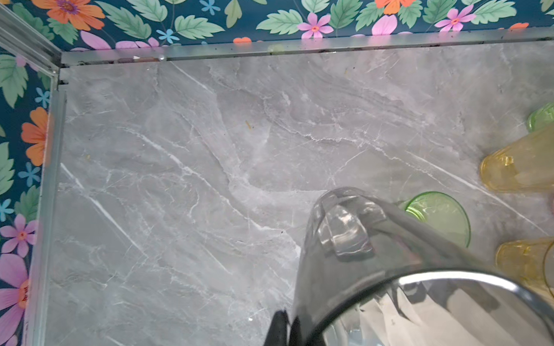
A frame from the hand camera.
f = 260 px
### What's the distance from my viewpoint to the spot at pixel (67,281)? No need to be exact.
41 centimetres

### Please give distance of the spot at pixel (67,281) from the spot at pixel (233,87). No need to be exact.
38 centimetres

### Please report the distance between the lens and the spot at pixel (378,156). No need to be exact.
41 centimetres

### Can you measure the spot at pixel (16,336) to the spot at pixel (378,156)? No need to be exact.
64 centimetres

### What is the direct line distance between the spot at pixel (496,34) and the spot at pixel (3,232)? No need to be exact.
89 centimetres

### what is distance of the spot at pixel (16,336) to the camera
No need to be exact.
44 centimetres

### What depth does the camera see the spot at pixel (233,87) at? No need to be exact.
45 centimetres

